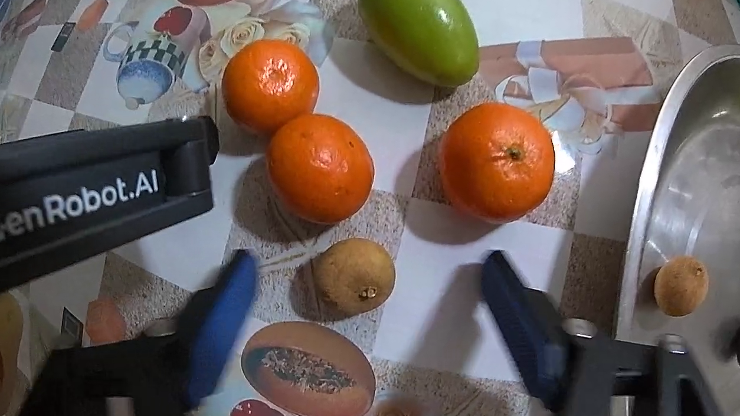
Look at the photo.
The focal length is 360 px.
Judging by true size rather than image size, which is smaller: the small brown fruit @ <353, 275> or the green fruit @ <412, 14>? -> the small brown fruit
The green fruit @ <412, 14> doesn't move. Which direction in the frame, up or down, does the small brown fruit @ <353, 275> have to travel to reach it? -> up
